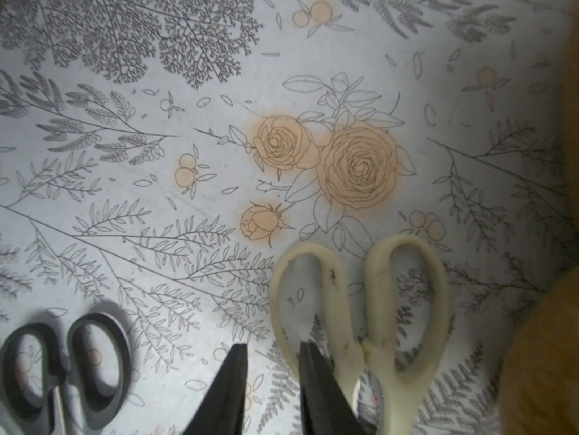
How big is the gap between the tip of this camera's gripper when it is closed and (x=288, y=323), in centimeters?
2.8

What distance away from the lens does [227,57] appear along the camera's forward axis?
0.13 m

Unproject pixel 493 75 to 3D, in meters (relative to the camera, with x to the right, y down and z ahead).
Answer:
(0.103, -0.067, 0.131)

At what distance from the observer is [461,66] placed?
13.1cm

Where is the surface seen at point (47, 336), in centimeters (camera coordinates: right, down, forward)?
(-12.1, 5.5, 11.3)

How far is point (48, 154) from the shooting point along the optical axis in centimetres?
12.0

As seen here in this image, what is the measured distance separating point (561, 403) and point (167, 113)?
182 millimetres

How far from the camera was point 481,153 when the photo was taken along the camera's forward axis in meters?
0.13

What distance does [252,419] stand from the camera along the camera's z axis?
0.12 meters

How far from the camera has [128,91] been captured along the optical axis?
0.12 meters

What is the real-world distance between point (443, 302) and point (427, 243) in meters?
0.03

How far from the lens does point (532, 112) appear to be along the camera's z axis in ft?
0.43

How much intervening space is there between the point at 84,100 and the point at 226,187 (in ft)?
0.29

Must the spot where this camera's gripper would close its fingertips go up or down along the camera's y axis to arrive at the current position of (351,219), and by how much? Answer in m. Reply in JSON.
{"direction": "up", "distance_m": 0.050}

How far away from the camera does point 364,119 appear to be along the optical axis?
128mm

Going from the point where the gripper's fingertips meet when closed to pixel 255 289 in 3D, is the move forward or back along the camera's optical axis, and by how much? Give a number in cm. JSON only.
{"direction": "forward", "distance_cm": 2.8}

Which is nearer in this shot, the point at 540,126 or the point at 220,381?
the point at 220,381

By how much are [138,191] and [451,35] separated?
0.18 meters

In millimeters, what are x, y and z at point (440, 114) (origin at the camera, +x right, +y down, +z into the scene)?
(76, -49, 130)

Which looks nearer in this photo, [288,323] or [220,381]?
[220,381]

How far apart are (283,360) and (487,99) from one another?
160 millimetres

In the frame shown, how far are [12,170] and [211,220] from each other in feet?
0.36

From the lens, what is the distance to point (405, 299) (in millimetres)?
126

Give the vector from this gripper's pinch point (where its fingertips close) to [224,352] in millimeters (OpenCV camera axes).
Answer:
(-27, 13, 26)

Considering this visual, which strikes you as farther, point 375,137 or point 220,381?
point 375,137
